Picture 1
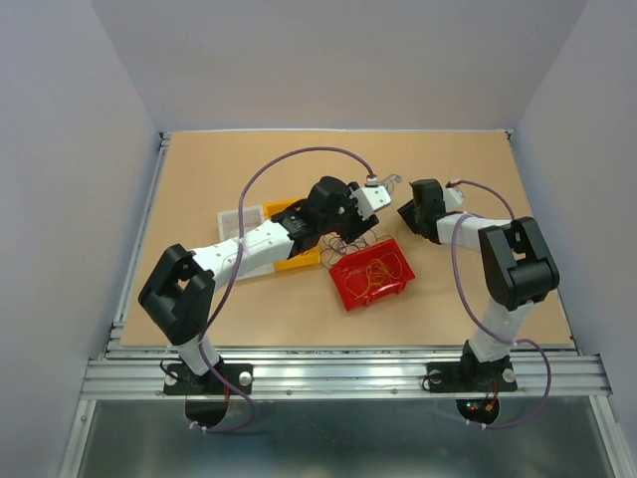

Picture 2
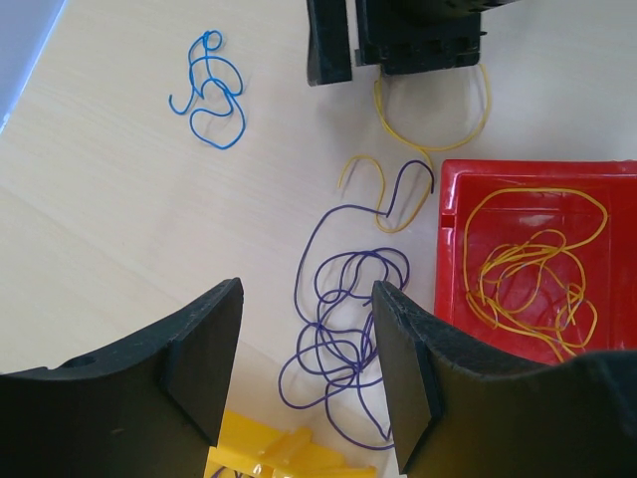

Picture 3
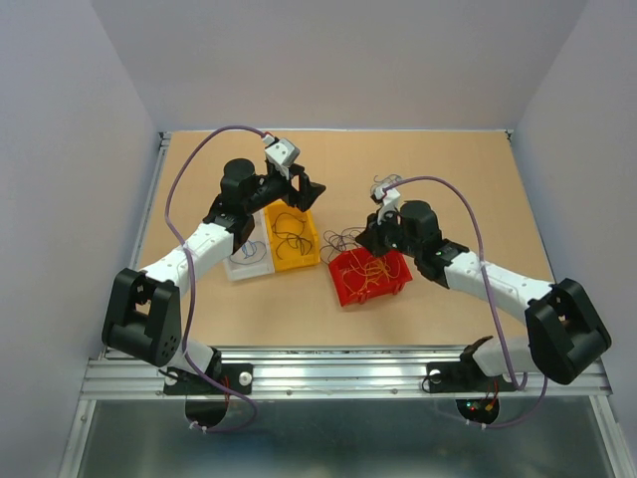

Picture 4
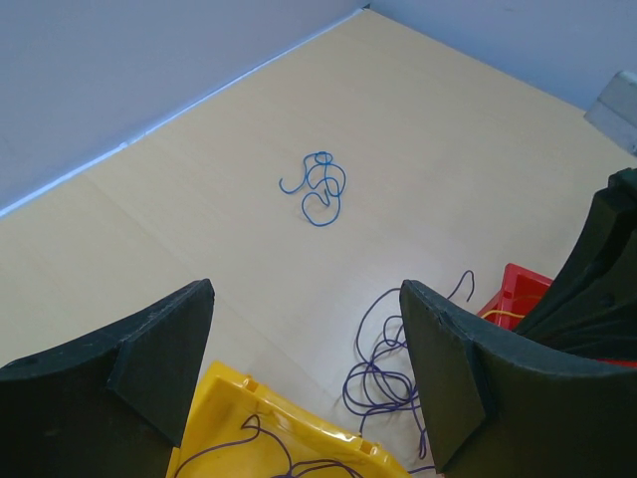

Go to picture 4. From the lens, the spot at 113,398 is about 78mm away.
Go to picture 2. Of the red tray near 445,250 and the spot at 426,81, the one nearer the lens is the red tray near 445,250.
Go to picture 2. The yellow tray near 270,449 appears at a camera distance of 227mm.
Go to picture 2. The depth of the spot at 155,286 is 340mm.
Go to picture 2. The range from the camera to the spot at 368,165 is 304mm.
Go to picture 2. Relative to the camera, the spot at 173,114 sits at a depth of 360mm.
